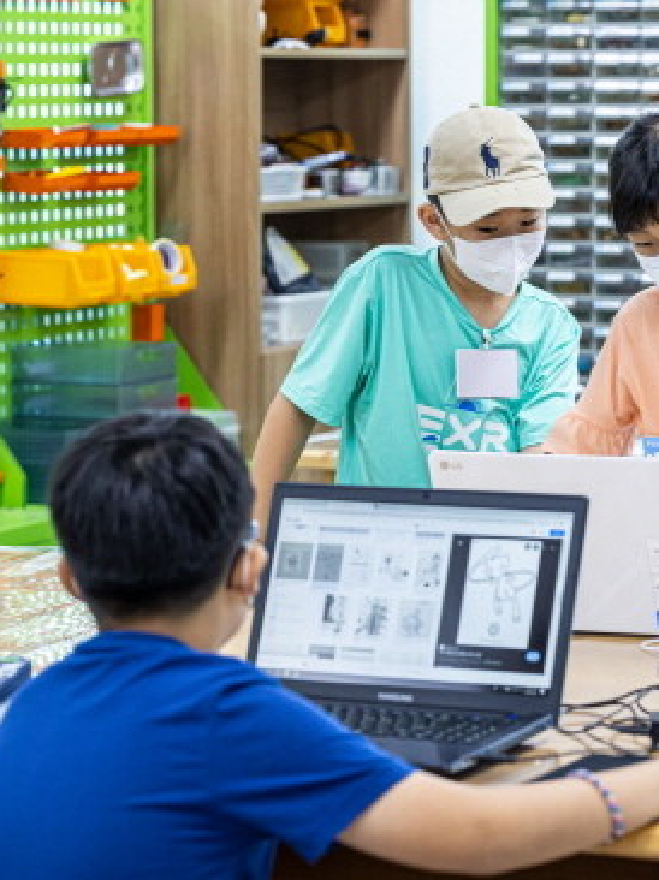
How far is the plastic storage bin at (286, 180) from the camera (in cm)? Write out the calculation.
Endpoints: (259, 182), (306, 182)
Physical size ≈ 13.7 cm
Apparent size = 306 − 259 = 47 px
Focal length ≈ 2190 px
Distance from the camera = focal length × physical size / apparent size = 2190 × 13.7 / 47 = 638.4 cm
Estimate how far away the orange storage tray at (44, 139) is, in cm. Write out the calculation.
Endpoints: (1, 138), (87, 137)
Physical size ≈ 21.9 cm
Apparent size = √((87 − 1)² + (138 − 137)²) = 86 px
Distance from the camera = focal length × physical size / apparent size = 2190 × 21.9 / 86 = 557.7 cm
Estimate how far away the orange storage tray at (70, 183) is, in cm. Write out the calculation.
Endpoints: (1, 182), (139, 182)
Physical size ≈ 35.3 cm
Apparent size = 139 − 1 = 138 px
Distance from the camera = focal length × physical size / apparent size = 2190 × 35.3 / 138 = 560.2 cm
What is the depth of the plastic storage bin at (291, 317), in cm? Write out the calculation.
Endpoints: (261, 303), (327, 302)
Physical size ≈ 19.3 cm
Apparent size = √((327 − 261)² + (303 − 302)²) = 66 px
Distance from the camera = focal length × physical size / apparent size = 2190 × 19.3 / 66 = 640.4 cm
